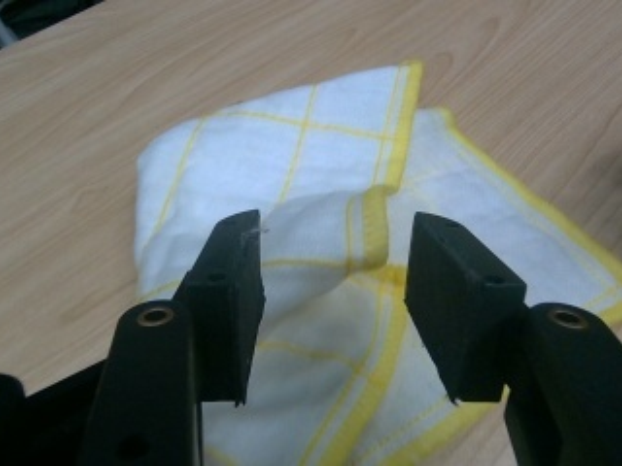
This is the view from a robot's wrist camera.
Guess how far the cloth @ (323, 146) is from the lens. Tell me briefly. 17.9 cm or so.
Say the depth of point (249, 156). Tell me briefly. Roughly 17.8 cm.
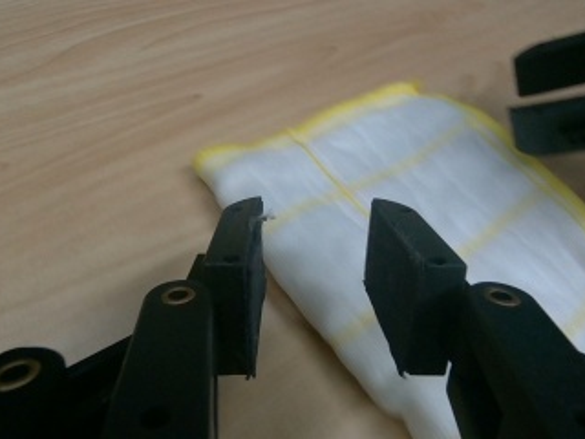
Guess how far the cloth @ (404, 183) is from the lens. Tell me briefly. 18.2 cm or so.
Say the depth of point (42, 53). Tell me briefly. Roughly 19.5 cm.
